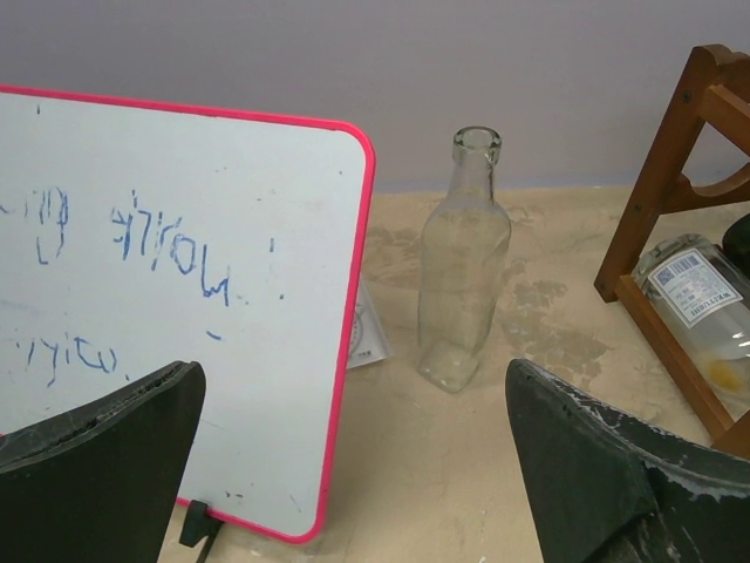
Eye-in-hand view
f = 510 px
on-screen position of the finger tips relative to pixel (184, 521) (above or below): Above.
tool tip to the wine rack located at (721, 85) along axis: 27.5 centimeters.
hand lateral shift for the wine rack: Right by 26.0 centimeters.
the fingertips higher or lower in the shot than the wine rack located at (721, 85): Lower.
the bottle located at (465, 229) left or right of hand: Right.
